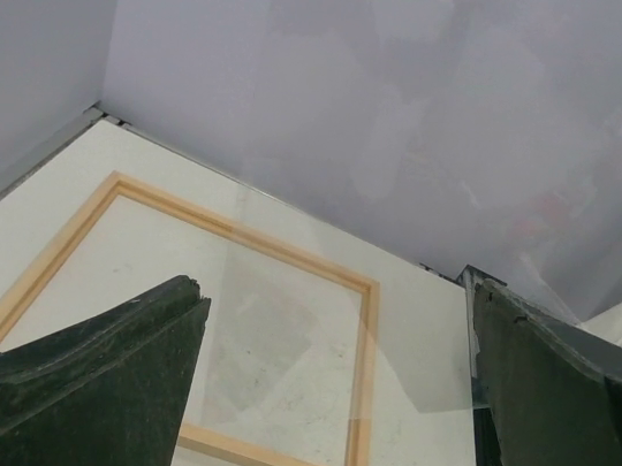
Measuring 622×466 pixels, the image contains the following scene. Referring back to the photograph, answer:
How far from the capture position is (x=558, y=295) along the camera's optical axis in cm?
95.9

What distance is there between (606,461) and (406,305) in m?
0.771

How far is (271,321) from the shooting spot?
27.30 inches

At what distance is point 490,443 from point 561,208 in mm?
422

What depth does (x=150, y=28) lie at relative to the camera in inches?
31.72

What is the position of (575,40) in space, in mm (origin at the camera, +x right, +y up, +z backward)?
(383, 279, -686)

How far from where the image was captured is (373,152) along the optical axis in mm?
853

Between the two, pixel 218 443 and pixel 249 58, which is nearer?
pixel 218 443

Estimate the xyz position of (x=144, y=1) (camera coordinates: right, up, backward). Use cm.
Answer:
(-25.4, 35.6, -78.3)

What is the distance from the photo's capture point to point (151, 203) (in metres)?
0.758

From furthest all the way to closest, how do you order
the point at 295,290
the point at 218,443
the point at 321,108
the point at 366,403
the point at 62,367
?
the point at 321,108
the point at 295,290
the point at 366,403
the point at 218,443
the point at 62,367

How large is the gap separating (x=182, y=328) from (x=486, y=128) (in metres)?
0.754

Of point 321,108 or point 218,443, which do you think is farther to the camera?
point 321,108

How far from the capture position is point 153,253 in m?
0.697

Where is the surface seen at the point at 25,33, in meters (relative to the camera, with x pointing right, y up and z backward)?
(-0.335, 0.236, -0.611)

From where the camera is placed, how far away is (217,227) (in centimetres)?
77.5

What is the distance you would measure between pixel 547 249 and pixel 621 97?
302 mm

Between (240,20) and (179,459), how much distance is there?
2.005 feet

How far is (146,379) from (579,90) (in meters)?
0.797

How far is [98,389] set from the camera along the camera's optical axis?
0.092 m

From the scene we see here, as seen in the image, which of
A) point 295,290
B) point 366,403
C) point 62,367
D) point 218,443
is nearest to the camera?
point 62,367

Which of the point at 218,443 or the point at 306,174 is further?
the point at 306,174

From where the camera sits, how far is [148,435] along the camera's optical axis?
0.113 m
